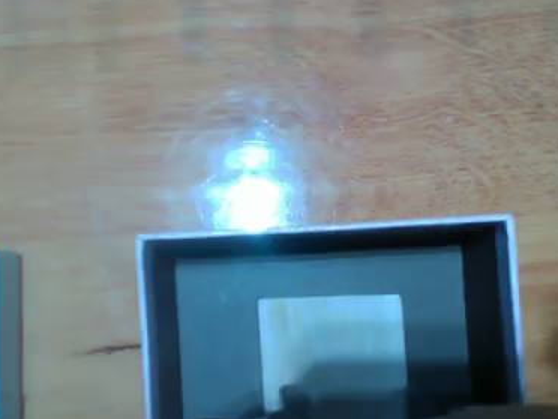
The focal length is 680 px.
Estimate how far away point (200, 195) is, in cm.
38.0
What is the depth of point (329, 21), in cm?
38.5
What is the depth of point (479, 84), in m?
0.38
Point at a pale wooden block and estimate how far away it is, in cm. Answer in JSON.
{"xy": [332, 337], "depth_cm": 36.2}
